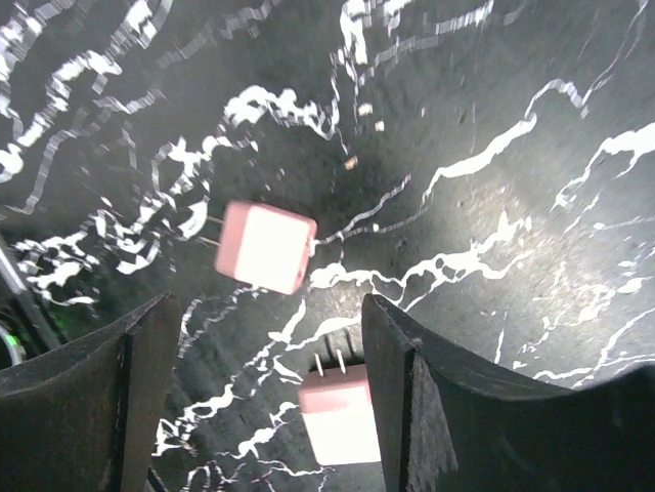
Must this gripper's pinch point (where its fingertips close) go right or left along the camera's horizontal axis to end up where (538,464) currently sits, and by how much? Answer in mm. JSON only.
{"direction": "right", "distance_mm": 44}

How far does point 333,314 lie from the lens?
25.4 centimetres

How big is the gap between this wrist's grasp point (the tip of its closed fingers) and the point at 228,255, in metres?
0.093

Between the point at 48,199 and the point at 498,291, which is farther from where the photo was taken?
the point at 48,199

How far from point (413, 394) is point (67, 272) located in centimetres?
28.3

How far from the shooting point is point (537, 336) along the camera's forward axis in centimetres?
23.3

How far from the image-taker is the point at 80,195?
0.282m

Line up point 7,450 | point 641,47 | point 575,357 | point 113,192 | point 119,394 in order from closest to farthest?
point 7,450 → point 119,394 → point 641,47 → point 575,357 → point 113,192

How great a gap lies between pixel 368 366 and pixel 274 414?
157 mm

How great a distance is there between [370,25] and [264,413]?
23.0 centimetres

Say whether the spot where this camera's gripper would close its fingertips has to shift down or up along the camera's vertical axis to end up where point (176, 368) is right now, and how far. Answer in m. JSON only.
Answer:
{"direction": "down", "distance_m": 0.061}

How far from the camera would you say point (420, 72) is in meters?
0.229

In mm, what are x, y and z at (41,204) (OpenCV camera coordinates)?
(-197, -29, 289)

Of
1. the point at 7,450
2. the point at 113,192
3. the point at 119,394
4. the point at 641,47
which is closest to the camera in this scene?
the point at 7,450

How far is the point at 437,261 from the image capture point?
0.783 ft

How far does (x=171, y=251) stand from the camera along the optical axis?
0.272m

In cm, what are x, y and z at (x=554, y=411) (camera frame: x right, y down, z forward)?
(2.3, 1.7, 4.6)

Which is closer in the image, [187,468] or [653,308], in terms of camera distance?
[653,308]

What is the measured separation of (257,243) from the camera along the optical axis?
0.231m

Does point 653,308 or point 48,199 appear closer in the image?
point 653,308

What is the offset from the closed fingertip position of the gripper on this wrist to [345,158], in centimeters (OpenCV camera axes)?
(2.9, -6.6, 9.4)

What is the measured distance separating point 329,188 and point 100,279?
0.167 metres

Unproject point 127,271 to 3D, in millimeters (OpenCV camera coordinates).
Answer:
(-131, 16, 281)

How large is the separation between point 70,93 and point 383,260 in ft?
0.741

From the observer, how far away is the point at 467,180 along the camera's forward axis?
231 mm

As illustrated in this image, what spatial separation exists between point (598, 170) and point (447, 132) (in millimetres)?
71

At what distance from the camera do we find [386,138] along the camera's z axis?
0.237 metres
